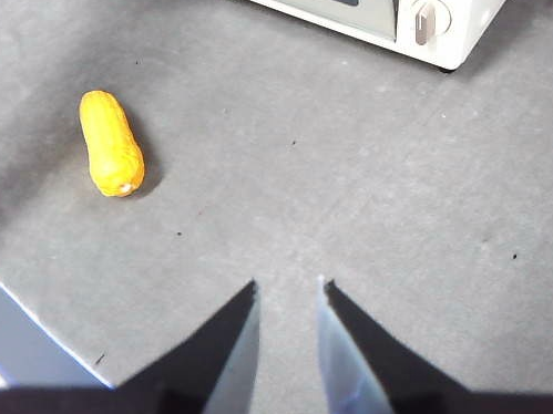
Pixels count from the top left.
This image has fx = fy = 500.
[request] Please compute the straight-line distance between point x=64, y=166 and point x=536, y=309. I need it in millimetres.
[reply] Around 431 mm.
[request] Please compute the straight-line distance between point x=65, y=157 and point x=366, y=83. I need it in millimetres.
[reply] Around 305 mm.
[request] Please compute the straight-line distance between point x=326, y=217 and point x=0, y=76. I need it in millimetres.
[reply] Around 414 mm.
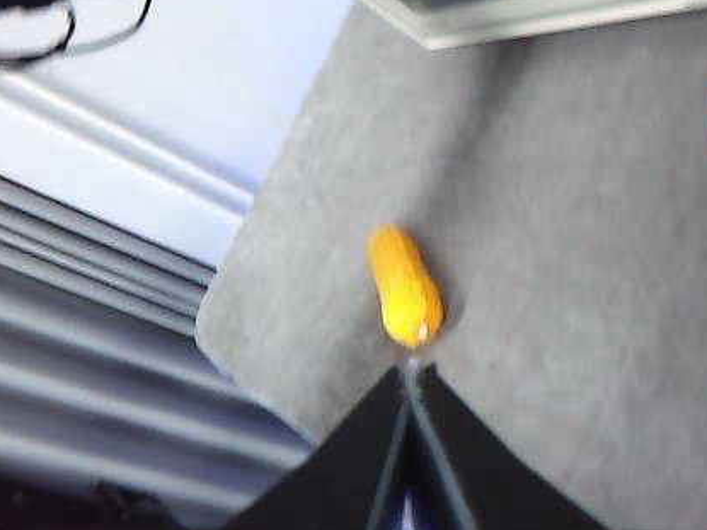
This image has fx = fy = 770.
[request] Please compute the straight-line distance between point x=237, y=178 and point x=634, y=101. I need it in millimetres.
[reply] Around 1154 mm.
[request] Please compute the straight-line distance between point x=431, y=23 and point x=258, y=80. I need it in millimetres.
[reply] Around 868 mm.
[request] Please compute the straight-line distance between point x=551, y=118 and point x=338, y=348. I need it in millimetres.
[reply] Around 270 mm.
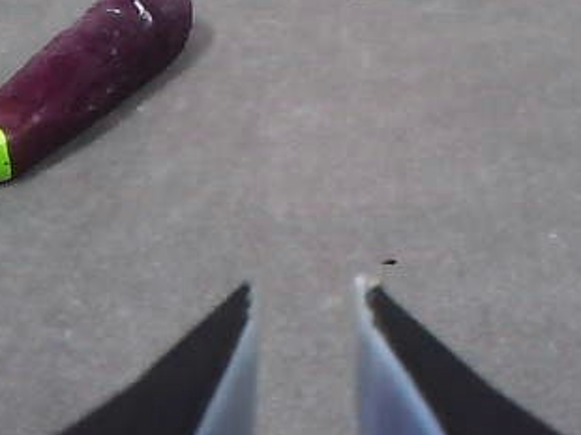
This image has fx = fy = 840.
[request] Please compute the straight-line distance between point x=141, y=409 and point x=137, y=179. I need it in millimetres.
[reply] Around 267 mm.
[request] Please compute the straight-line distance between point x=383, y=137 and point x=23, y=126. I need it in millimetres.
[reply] Around 153 mm.
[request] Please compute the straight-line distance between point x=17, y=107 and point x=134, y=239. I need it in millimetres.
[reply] Around 77 mm.
